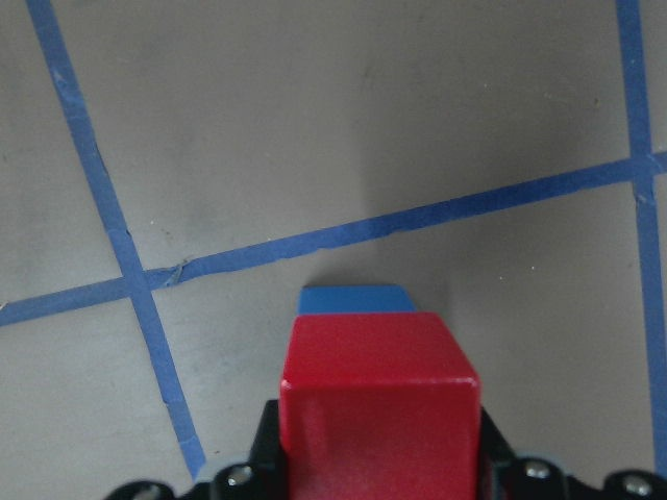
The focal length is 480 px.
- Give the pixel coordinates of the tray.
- Tray not found.
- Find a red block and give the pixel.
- 381,411
